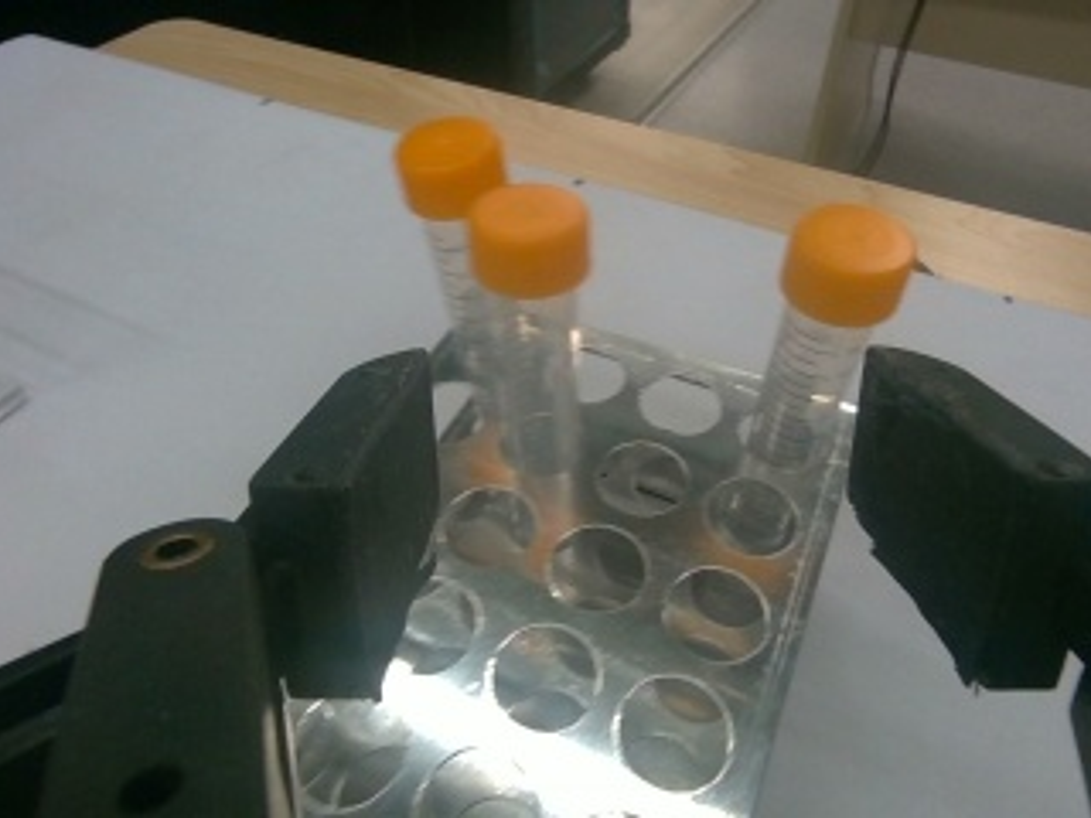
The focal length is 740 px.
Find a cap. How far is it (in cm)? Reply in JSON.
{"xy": [530, 216], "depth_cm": 12.3}
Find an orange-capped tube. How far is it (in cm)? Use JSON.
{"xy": [850, 247], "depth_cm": 12.6}
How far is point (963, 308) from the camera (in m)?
0.31
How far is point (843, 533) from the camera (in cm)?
23.5
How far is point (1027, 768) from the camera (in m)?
0.19
